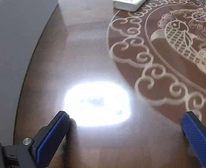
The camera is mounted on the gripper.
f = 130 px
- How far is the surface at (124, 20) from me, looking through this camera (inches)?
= 7.7
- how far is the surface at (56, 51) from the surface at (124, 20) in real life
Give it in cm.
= 11.7
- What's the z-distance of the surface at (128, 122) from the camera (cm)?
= 11.5
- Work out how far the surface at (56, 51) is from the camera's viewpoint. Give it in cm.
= 17.8
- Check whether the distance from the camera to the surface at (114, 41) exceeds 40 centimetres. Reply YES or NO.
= NO
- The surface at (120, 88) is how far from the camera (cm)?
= 13.4
